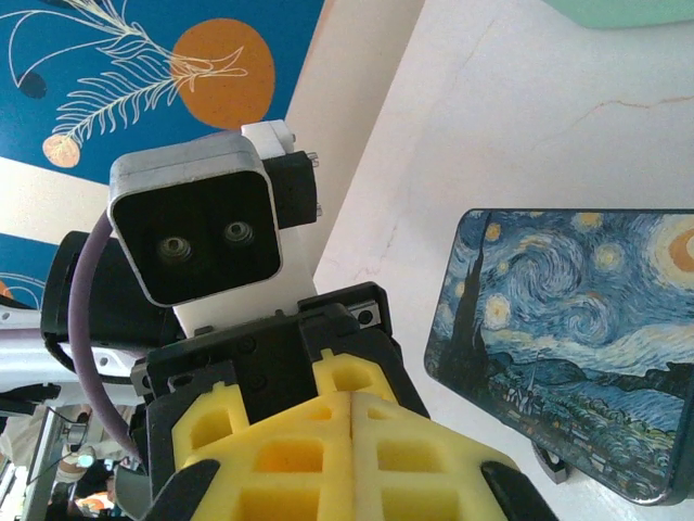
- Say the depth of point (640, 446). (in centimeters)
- roughly 18.1 cm
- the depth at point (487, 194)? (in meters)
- roughly 0.414 m
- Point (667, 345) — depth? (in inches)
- roughly 7.1 in
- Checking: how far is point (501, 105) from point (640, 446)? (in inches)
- roughly 13.4 in
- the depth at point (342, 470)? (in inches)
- roughly 2.4 in
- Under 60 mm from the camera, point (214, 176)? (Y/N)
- N
